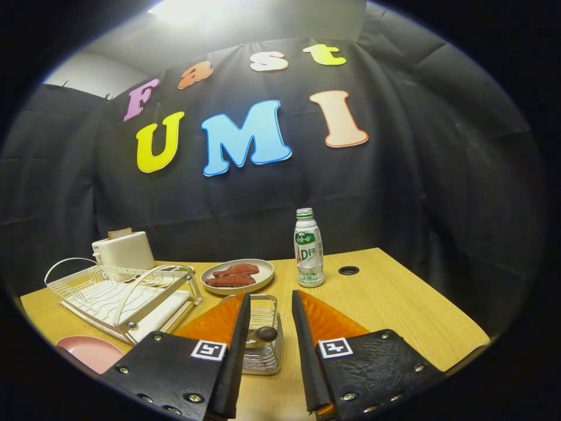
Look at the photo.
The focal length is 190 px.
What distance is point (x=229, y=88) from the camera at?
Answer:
66.5 centimetres
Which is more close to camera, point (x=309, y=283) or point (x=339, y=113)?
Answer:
point (x=309, y=283)
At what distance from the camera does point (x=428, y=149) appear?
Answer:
50.3 centimetres
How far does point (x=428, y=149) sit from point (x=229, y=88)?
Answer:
85.5 centimetres
